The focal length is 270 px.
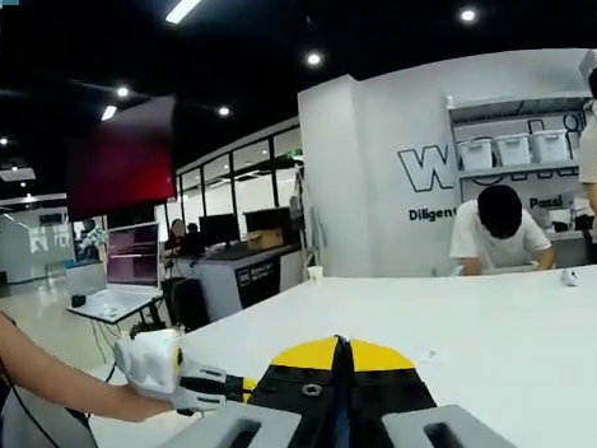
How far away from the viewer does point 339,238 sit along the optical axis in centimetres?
285.1

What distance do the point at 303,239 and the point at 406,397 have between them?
280.2 cm

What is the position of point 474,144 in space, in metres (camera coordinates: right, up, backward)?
(1.366, 0.633, -1.730)

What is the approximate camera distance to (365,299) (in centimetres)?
94.2

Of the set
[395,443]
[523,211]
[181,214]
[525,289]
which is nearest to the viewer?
[395,443]

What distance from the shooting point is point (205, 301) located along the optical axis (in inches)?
103.52

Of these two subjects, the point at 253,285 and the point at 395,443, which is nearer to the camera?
the point at 395,443

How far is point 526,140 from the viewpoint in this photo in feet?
4.73

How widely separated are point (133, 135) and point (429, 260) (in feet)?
8.83

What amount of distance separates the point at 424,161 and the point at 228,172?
354.0 cm

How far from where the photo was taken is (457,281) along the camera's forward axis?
0.92m

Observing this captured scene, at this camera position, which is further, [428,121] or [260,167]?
[260,167]

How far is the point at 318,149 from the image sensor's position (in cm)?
288.7

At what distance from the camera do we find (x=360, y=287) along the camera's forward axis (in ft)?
3.63

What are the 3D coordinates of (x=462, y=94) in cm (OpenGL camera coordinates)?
(162.9, 132.8, -213.7)

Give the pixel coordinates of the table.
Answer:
(547, 369)

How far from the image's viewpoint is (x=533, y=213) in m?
1.85

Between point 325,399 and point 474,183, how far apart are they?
2728 millimetres
